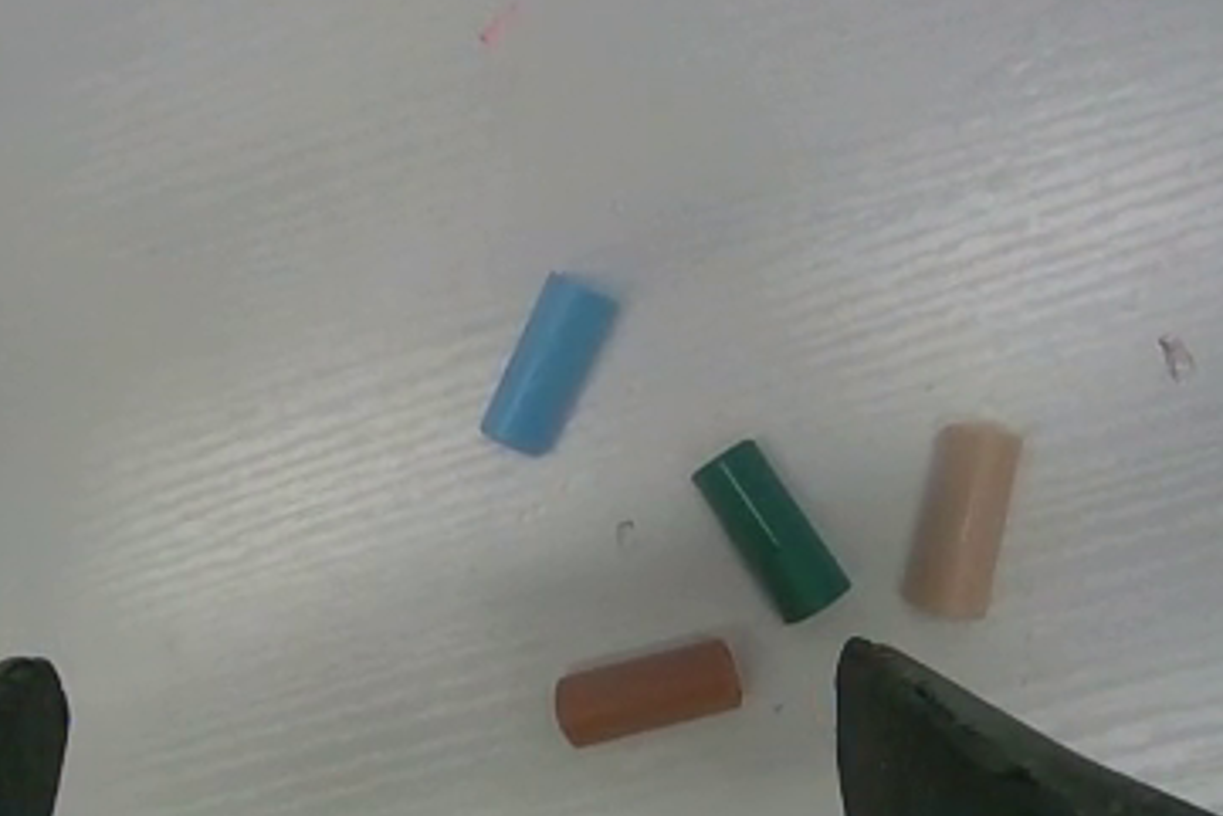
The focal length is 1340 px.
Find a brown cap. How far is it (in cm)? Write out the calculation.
Position in the image: (977, 452)
Edges: (942, 613), (982, 424)
Apparent span = sqrt((982 - 942)^2 + (613 - 424)^2) = 193 px
Real span: about 3.1 cm
Depth = focal length * real span / apparent span = 1340 * 3.1 / 193 = 21.5 cm
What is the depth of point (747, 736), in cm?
22.9
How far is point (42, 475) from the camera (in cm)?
25.9
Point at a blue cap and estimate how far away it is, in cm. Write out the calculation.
Position in the image: (570, 323)
Edges: (512, 449), (586, 286)
Apparent span = sqrt((586 - 512)^2 + (449 - 286)^2) = 179 px
Real span: about 3.0 cm
Depth = focal length * real span / apparent span = 1340 * 3.0 / 179 = 22.5 cm
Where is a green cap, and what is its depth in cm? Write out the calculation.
Position in the image: (767, 526)
Edges: (719, 455), (820, 607)
Apparent span = sqrt((820 - 719)^2 + (607 - 455)^2) = 182 px
Real span: about 3.0 cm
Depth = focal length * real span / apparent span = 1340 * 3.0 / 182 = 22.1 cm
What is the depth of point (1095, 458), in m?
0.212
